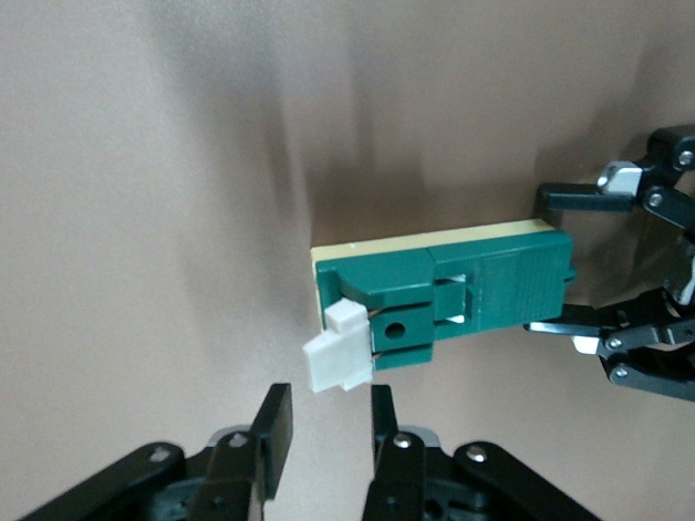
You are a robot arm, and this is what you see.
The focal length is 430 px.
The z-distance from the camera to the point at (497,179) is 206 mm.
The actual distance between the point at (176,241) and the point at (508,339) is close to 189 mm.
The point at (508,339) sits 249 mm from the camera.
